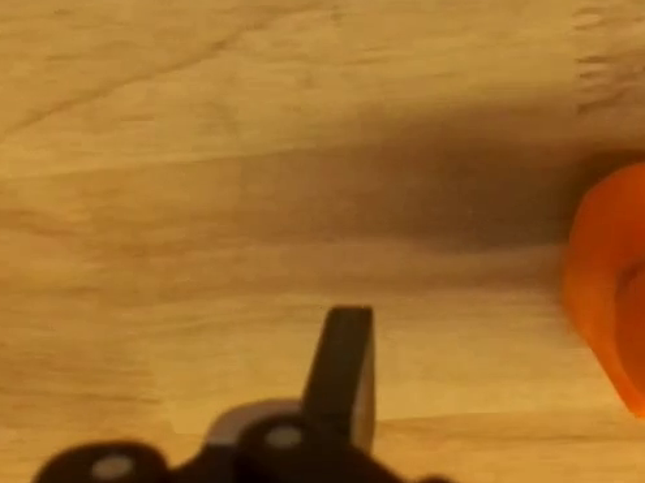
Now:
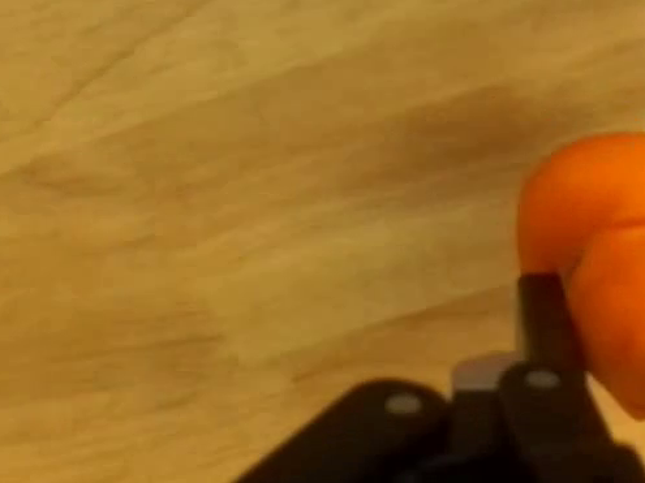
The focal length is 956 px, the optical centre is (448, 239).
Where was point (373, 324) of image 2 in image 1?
hidden
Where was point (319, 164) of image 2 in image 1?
[301, 254]
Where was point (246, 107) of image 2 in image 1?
[230, 179]
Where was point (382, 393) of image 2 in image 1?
on the gripper
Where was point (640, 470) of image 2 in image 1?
on the gripper
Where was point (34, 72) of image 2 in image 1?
out of view
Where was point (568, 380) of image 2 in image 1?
on the gripper
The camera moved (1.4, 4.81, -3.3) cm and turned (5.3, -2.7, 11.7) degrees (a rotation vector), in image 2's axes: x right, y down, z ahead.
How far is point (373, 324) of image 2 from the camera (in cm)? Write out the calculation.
In image 1: hidden, so can't triangulate
Depth by eye ≈ 26.8 cm
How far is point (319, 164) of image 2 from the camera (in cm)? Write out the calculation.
In image 1: (301, 254)
Lens distortion: small
With the camera's turn undone = (301, 254) rotated by (-5.3, 2.7, -11.7) degrees = (361, 367)
Disparity in y = 367 − 164 = 203 px
Pixels from centre = 367 − 239 = 128 px
Depth = (focal length × move down − pixels from centre × move ahead) / disparity = (956 × 4.81 − 128 × (-3.3)) / 203 = (4598.36 − (-422.4)) / 203 = 5020.76 / 203 = 24.7 cm
